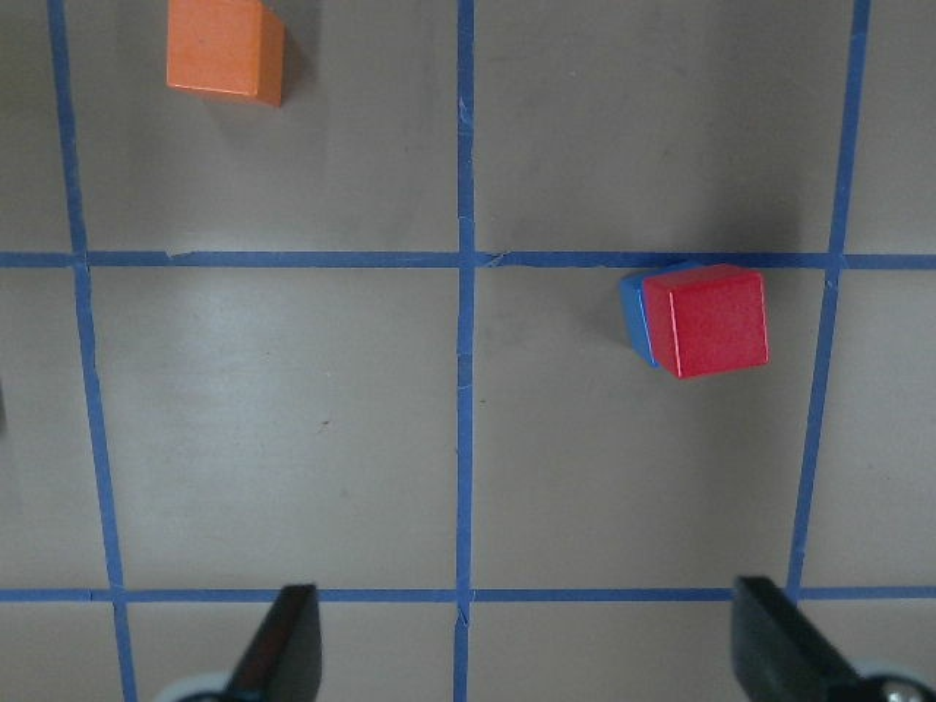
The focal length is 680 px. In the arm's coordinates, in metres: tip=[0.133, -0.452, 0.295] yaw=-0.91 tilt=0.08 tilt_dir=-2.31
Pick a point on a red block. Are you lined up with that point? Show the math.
Red block: at (707, 315)
Spot straight below the gripper: (483, 353)
Gap right in the picture ≈ 0.122 m
Gap up in the picture ≈ 0.033 m
Picture right, in the arm's axes = (cos(yaw), sin(yaw)) = (cos(-0.91), sin(-0.91)) = (0.614, -0.790)
Picture up, in the arm's axes = (-sin(yaw), cos(yaw)) = (0.790, 0.614)
Move = gap right × picture right + gap up × picture up = 0.122 × (0.614, -0.790) + 0.033 × (0.790, 0.614) = (0.101, -0.076) m
Target = tip + move = (0.133, -0.452) + (0.101, -0.076) = (0.234, -0.528) m
Distance to move = √(0.101² + (-0.076)²) = 0.126 m
Lined up (within 0.02 m)? 0.126 ≥ 0.02, so no
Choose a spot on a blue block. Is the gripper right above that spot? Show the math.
Blue block: at (632, 285)
Spot straight below the gripper: (483, 353)
Gap right in the picture ≈ 0.094 m
Gap up in the picture ≈ 0.045 m
Picture right, in the arm's axes = (cos(yaw), sin(yaw)) = (cos(-0.91), sin(-0.91)) = (0.614, -0.790)
Picture up, in the arm's axes = (-sin(yaw), cos(yaw)) = (0.790, 0.614)
Move = gap right × picture right + gap up × picture up = 0.094 × (0.614, -0.790) + 0.045 × (0.790, 0.614) = (0.093, -0.047) m
Target = tip + move = (0.133, -0.452) + (0.093, -0.047) = (0.226, -0.499) m
Distance to move = √(0.093² + (-0.047)²) = 0.104 m
Lined up (within 0.02 m)? 0.104 ≥ 0.02, so no
